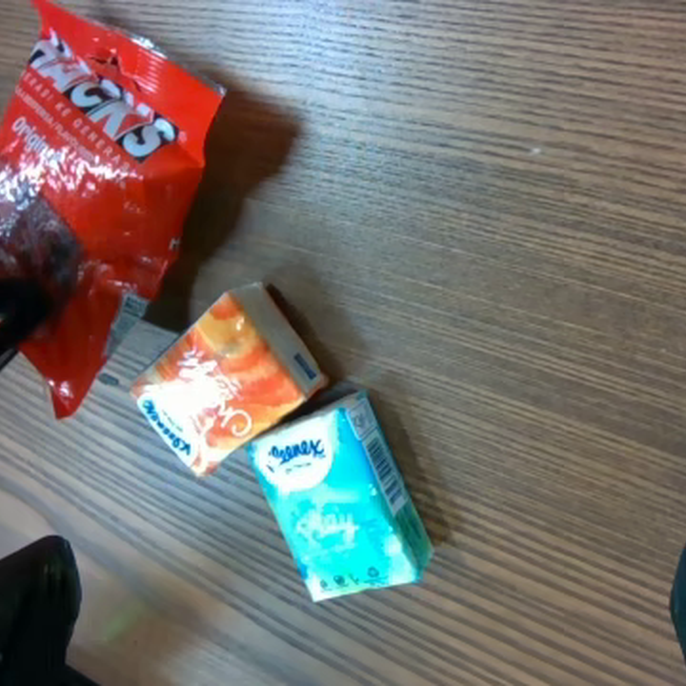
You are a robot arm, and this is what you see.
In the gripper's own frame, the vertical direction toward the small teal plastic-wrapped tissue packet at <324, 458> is down.
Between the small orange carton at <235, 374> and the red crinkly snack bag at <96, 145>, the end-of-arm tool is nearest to the small orange carton.
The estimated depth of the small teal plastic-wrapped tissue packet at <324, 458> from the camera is 9in.
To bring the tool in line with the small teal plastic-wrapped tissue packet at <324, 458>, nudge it left.
